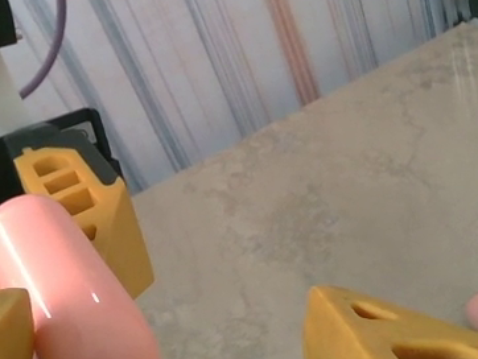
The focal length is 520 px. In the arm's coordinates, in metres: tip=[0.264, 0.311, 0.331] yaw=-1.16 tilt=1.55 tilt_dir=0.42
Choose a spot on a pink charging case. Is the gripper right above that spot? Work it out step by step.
Pink charging case: at (97, 355)
Spot straight below the gripper: below the image
Error right in the image ≈ -0.013 m
Error up in the image ≈ -0.005 m (measured in the arm's xy plane; from this camera angle, the point appears above the landing spot)
Image right, in the arm's axes = (cos(yaw), sin(yaw)) = (cos(-1.16), sin(-1.16)) = (0.399, -0.917)
Image up, in the arm's axes = (-sin(yaw), cos(yaw)) = (0.917, 0.399)
Move = error right · image right + error up · image up = -0.013 · (0.399, -0.917) + (-0.005) · (0.917, 0.399) = (-0.010, 0.010) m
Target = tip + move = (0.264, 0.311) + (-0.010, 0.010) = (0.254, 0.321) m
Distance to move = √((-0.010)² + 0.010²) = 0.014 m
Lined up (within 0.02 m)? 0.014 < 0.02, so yes
